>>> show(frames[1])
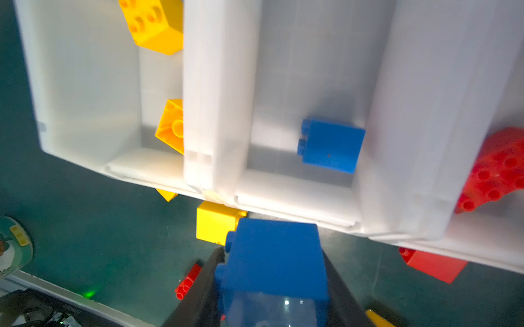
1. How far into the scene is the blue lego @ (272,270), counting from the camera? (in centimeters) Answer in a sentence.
From where the picture was taken, the blue lego @ (272,270) is about 8 centimetres away.
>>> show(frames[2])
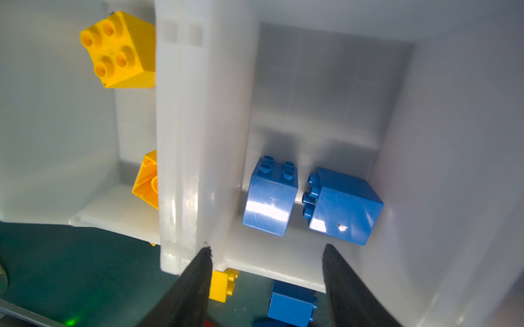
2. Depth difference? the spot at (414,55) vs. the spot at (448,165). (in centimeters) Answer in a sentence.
The additional distance from the camera to the spot at (414,55), beyond the spot at (448,165), is 2 centimetres.
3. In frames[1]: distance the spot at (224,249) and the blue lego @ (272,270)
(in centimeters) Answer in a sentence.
As the crow flies, the spot at (224,249) to the blue lego @ (272,270) is 3 centimetres.
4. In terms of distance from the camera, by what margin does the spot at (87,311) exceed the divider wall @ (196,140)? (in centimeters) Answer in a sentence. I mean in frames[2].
The difference in camera distance, the spot at (87,311) minus the divider wall @ (196,140), is 20 centimetres.
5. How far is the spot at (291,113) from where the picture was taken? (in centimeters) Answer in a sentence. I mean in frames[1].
The distance between the lens and the spot at (291,113) is 17 centimetres.
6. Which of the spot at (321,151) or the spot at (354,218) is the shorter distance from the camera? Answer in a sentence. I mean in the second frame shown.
In the depth comparison of the spot at (321,151) and the spot at (354,218), the closer one is the spot at (354,218).
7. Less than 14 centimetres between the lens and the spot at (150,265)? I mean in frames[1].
Nope
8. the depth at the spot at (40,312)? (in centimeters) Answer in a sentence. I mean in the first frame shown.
From the lens, the spot at (40,312) is about 30 centimetres away.
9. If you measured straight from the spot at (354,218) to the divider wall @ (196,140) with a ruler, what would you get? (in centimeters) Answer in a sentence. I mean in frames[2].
The real-world distance between the spot at (354,218) and the divider wall @ (196,140) is approximately 11 centimetres.
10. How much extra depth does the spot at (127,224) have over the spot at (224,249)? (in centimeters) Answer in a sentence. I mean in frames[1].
The depth offset of the spot at (127,224) relative to the spot at (224,249) is 15 centimetres.
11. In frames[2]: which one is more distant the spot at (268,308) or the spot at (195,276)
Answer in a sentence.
Out of the spot at (268,308) and the spot at (195,276), the one further from the camera is the spot at (268,308).
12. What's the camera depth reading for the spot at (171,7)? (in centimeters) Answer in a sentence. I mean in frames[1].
From the lens, the spot at (171,7) is about 13 centimetres away.
